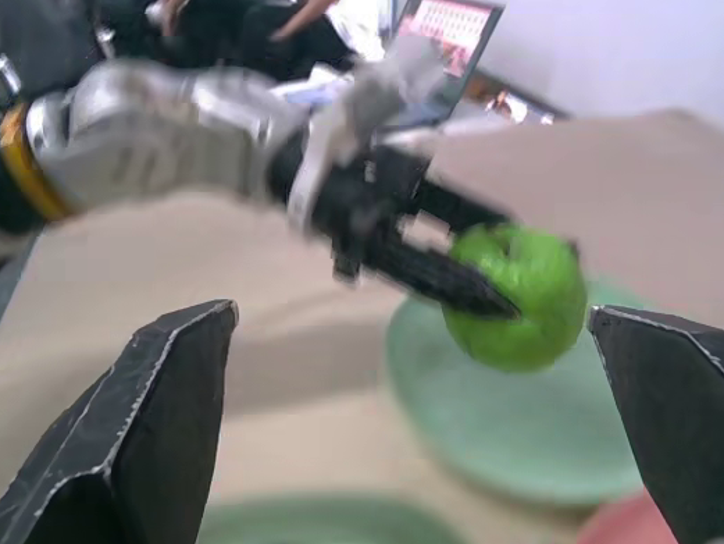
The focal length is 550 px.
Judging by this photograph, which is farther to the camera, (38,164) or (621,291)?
(621,291)

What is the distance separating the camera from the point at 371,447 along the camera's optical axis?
317mm

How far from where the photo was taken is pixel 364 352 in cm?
37.6

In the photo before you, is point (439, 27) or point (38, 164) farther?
point (439, 27)

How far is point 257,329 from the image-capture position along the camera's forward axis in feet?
1.288

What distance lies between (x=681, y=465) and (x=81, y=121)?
28.3cm

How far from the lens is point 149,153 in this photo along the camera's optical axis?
0.281 m

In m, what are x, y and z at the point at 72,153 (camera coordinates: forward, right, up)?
(0.274, -0.145, 0.059)

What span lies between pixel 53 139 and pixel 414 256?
191mm

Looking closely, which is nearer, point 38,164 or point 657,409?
point 657,409

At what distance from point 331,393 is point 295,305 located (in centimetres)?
8.7

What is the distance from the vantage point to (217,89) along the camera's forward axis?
0.294 meters

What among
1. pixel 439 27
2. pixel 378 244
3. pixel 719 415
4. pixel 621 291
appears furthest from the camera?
pixel 439 27

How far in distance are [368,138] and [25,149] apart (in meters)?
0.174

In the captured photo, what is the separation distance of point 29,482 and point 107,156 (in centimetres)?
25.2

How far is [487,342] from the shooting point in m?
0.269

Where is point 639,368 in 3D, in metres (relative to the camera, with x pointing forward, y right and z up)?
(0.088, 0.045, -0.015)

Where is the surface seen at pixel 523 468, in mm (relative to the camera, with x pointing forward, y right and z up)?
(291, 86, -104)

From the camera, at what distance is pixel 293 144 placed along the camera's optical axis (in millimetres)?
288

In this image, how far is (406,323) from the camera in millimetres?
383

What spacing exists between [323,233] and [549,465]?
0.173 metres

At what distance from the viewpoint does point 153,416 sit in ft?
0.219

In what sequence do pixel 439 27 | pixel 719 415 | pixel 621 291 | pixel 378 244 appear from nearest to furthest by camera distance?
pixel 719 415 < pixel 378 244 < pixel 621 291 < pixel 439 27
